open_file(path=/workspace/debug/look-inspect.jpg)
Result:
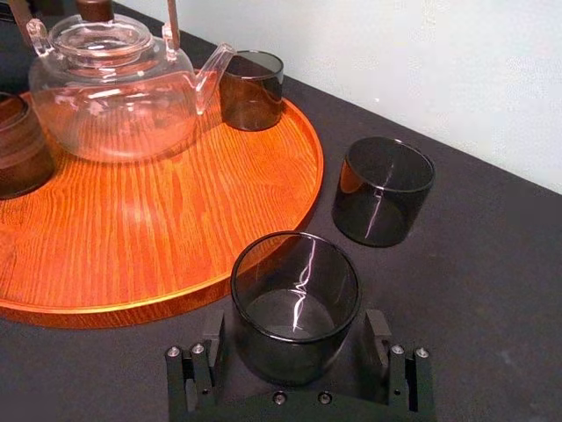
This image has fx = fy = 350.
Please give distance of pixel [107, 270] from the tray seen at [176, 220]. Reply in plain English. approx 6.2 centimeters
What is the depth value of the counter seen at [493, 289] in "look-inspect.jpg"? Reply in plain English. The counter seen at [493, 289] in "look-inspect.jpg" sits about 24.4 centimeters away.
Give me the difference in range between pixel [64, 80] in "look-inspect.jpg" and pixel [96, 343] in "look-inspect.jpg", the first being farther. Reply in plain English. About 7.1 centimeters.
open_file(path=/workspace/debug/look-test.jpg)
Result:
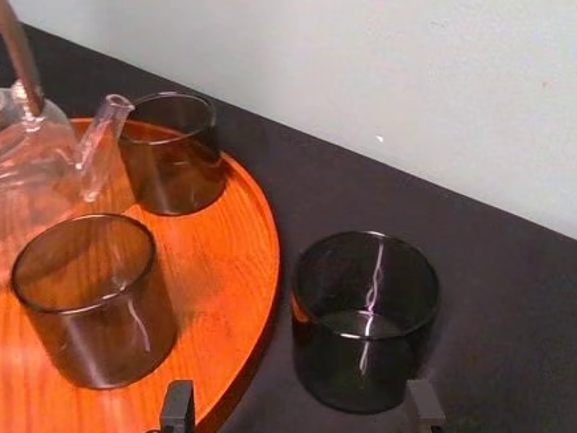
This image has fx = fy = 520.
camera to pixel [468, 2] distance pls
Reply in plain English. It's roughly 32.0 centimeters from the lens.
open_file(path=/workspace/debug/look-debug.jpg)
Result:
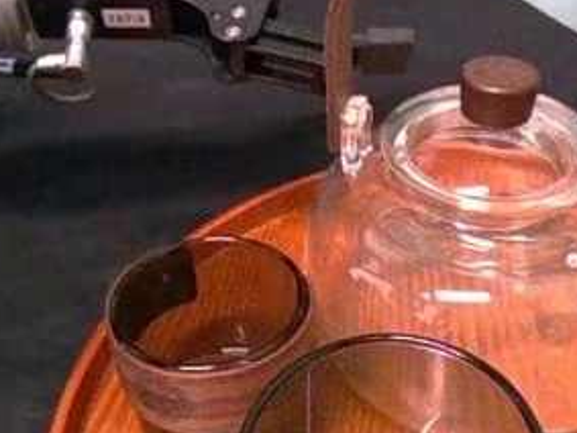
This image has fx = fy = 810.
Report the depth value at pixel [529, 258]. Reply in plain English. That's 25.4 centimeters.
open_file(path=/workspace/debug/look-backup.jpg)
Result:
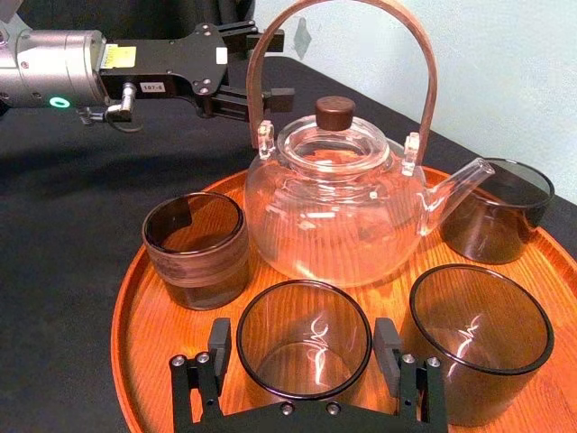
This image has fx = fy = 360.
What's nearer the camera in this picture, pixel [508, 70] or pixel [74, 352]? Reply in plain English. Closer: pixel [74, 352]
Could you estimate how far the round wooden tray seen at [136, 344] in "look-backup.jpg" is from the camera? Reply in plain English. Close to 23.6 centimeters.
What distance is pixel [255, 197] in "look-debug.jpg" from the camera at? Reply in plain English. It's about 40.1 centimeters away.
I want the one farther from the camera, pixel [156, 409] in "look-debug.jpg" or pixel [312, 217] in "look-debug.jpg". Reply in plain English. Pixel [312, 217] in "look-debug.jpg".
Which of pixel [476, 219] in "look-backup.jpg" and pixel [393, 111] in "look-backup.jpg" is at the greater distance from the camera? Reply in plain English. It's pixel [393, 111] in "look-backup.jpg".
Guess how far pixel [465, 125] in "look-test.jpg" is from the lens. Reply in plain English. Its depth is about 36.2 centimeters.
